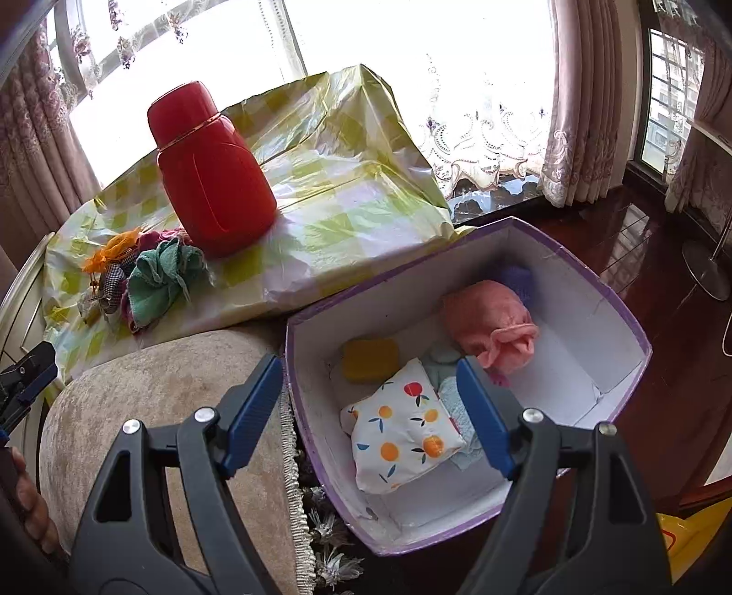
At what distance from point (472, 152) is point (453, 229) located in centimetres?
86.0

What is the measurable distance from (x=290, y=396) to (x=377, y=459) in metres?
0.096

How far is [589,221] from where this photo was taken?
106.7 cm

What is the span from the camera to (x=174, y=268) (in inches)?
10.44

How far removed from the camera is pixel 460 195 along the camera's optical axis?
1160 millimetres

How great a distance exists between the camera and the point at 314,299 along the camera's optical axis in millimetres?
278

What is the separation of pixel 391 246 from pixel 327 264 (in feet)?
0.218

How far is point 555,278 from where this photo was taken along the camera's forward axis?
288 millimetres

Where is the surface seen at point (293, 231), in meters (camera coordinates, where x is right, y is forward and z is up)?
(-0.096, 0.340, 0.067)

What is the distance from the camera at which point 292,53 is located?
1.869ft

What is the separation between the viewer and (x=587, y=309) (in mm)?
251

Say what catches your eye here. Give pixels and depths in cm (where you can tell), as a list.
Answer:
- green cloth (160, 279): 27.4 cm
- fruit-print pillow (403, 435): 22.3 cm
- beige cushion (160, 412): 15.0 cm
- purple-rimmed box (613, 302)
- yellow sponge (371, 359): 32.8 cm
- pink cloth (492, 321): 28.3 cm

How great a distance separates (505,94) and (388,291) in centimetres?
99.9

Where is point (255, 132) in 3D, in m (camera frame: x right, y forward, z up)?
(-0.291, 0.603, 0.392)

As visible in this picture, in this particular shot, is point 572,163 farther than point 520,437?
Yes

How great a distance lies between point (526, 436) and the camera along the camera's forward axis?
0.064 meters

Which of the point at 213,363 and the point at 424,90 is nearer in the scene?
the point at 213,363

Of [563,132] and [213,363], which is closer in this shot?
[213,363]
